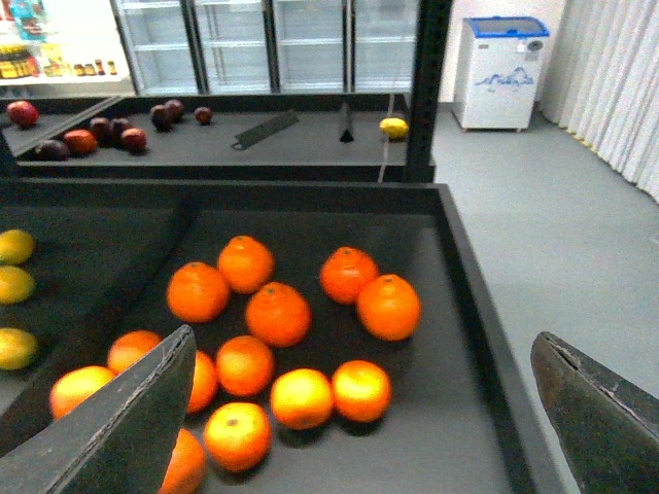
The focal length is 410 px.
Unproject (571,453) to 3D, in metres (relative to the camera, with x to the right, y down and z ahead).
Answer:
(0.051, 0.042, 0.085)

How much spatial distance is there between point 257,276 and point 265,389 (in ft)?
0.62

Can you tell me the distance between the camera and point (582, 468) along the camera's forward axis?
0.08 metres

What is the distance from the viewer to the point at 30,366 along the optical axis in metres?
0.52

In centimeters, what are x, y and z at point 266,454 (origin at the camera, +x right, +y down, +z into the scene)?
(-7.0, 22.3, 45.0)

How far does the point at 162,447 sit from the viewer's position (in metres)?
0.08

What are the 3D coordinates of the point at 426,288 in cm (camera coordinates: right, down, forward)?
(16.4, 6.2, 69.5)

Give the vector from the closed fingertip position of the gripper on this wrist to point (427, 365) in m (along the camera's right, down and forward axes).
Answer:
(0.125, 0.132, 0.454)

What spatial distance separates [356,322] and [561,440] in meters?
0.55

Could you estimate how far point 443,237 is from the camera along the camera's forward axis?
2.610 ft

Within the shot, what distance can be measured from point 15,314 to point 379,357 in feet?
1.89

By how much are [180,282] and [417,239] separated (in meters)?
0.45

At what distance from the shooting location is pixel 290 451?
453 millimetres

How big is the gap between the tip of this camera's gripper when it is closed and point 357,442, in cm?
41.1

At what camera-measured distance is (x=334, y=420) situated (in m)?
0.49

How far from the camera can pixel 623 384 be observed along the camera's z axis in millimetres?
78

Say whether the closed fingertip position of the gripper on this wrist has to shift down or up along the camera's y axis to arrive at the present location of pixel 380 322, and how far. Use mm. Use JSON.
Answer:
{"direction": "down", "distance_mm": 72}

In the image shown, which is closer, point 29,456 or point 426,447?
point 29,456

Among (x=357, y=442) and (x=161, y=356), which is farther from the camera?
(x=357, y=442)

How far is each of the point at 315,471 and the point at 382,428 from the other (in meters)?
0.09

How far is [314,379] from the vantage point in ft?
1.56

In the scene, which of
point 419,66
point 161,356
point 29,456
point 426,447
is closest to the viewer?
point 29,456

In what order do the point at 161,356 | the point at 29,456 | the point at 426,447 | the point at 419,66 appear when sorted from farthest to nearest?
the point at 419,66 > the point at 426,447 > the point at 161,356 > the point at 29,456

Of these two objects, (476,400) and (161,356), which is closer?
(161,356)

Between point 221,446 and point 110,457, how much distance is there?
0.40 m

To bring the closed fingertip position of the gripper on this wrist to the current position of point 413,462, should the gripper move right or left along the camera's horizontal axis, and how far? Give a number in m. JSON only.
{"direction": "right", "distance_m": 0.083}

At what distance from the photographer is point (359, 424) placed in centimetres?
48.4
